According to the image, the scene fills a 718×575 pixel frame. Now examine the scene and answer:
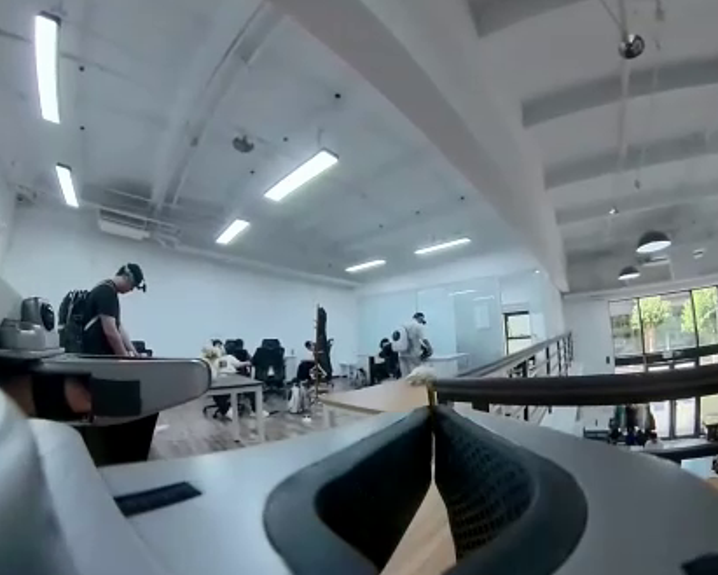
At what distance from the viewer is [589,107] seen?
1811 mm

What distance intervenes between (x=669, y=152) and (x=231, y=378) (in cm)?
638.1

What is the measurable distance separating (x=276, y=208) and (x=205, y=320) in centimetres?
268.0

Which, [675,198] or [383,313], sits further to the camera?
[383,313]

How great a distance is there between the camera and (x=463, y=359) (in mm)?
5017

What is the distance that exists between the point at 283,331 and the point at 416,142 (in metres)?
4.93

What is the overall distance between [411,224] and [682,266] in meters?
6.09

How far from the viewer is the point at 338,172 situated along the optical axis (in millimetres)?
4075

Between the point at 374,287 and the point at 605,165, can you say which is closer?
the point at 605,165

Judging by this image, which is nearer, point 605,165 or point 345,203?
point 605,165

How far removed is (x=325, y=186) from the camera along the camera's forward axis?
4480mm

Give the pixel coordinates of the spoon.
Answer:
(413,378)

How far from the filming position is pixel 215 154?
3596mm

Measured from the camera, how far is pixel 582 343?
14.842ft

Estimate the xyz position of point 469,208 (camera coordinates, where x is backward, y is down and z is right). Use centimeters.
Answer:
(-481.0, -160.4, 214.3)

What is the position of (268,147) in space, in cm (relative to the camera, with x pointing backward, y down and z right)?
(-350.5, -189.7, -133.7)

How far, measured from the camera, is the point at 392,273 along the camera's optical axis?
6604mm

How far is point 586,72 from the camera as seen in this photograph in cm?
157.8
